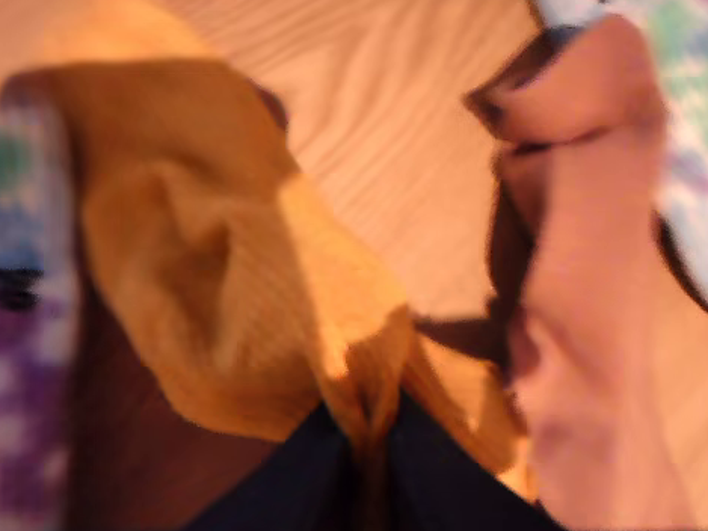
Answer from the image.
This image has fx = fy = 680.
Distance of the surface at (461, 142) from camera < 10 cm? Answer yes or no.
no

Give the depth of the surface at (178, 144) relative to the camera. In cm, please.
Depth: 17.5 cm.

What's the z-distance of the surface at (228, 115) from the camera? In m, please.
Depth: 0.174 m.

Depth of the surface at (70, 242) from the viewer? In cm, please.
It's 19.7 cm away.

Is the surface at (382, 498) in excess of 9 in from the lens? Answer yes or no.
no

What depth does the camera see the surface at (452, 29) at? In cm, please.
The depth is 25.2 cm.

